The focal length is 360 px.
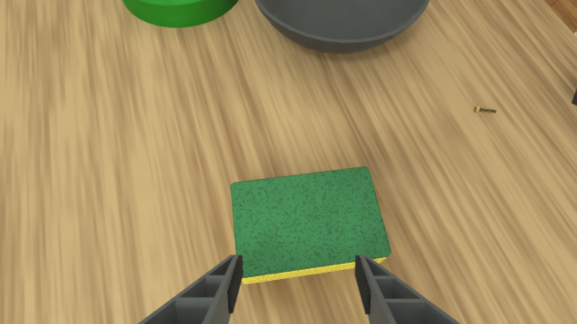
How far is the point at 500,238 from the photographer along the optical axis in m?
0.241

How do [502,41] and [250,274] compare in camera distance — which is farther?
[502,41]

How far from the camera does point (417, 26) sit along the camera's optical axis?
328mm

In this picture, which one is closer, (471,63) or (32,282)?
(32,282)

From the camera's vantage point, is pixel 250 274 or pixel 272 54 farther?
pixel 272 54

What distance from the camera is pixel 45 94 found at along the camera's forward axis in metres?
0.283

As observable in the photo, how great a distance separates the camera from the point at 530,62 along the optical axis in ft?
1.025

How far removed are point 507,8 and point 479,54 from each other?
0.235 ft

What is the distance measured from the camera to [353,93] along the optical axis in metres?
0.292

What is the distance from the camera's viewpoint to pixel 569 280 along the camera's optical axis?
0.230m

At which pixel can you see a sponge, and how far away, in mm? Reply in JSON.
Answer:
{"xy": [306, 223], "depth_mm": 212}

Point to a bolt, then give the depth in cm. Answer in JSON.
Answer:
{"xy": [483, 110], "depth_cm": 28.4}

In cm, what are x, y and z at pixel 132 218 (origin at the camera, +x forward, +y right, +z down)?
(24.0, -10.3, 3.7)

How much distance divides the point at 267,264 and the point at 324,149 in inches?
3.98

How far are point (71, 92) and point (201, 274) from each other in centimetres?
18.1

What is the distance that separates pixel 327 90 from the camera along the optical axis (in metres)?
0.293

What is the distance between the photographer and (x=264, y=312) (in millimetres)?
216

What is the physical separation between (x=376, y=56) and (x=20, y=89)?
0.290 metres

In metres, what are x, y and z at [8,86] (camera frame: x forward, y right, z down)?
(0.285, -0.221, -0.059)
